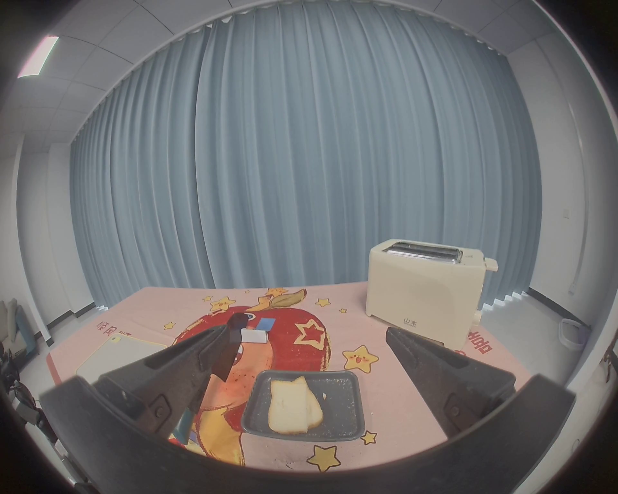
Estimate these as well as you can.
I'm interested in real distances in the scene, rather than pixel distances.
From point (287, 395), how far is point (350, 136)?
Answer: 1.086 metres
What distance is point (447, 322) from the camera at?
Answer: 0.220 metres
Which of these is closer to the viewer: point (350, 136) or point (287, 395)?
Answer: point (287, 395)
